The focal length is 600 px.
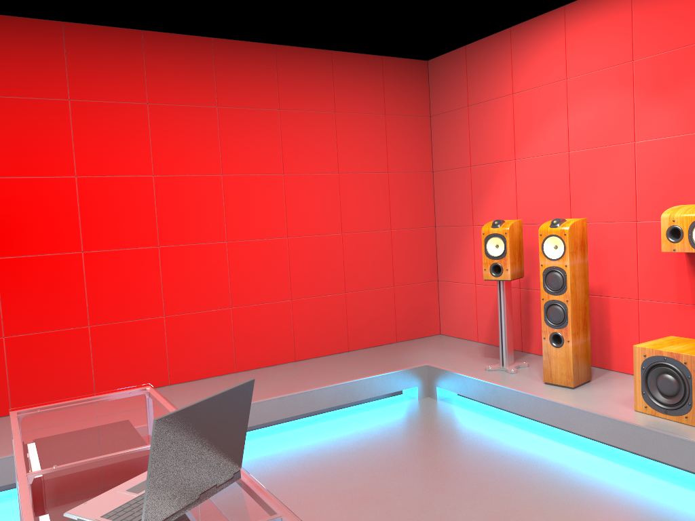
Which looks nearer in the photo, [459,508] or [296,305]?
[459,508]

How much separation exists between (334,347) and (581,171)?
92.5 inches

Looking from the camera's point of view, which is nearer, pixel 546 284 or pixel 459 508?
pixel 459 508

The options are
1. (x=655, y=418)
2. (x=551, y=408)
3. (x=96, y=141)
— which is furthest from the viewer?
(x=96, y=141)

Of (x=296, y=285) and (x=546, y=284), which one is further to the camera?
(x=296, y=285)

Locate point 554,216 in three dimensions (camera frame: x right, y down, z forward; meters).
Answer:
(1.50, -0.32, 4.36)

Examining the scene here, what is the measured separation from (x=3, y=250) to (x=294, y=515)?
10.4ft

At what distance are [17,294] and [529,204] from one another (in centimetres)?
360

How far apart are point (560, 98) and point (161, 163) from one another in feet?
9.33

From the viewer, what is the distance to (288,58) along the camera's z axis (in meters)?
4.72

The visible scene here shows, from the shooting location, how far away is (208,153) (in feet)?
14.5

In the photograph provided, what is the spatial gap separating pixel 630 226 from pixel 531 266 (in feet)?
2.88

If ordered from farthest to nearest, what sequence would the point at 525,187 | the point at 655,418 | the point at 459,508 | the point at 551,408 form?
1. the point at 525,187
2. the point at 551,408
3. the point at 655,418
4. the point at 459,508

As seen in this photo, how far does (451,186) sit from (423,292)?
99 centimetres

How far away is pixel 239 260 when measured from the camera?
4568mm

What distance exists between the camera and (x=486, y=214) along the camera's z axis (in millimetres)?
4945

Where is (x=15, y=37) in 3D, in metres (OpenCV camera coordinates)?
(-2.08, -1.39, 3.76)

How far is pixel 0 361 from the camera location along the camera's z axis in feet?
12.4

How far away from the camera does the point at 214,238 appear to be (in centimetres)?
446

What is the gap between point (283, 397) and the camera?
12.8 feet

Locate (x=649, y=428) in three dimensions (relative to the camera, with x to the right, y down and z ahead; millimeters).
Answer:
(1502, 835, 2990)

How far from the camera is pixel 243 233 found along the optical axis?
180 inches

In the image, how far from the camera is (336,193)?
4.98 metres
